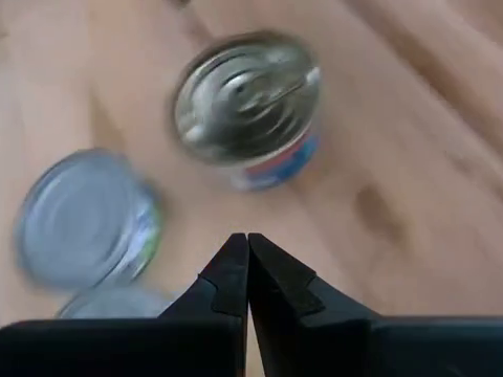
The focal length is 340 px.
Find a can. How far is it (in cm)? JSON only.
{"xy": [245, 104], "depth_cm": 17.1}
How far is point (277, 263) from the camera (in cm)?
8.1
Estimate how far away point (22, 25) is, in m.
0.349
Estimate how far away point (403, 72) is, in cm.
20.2
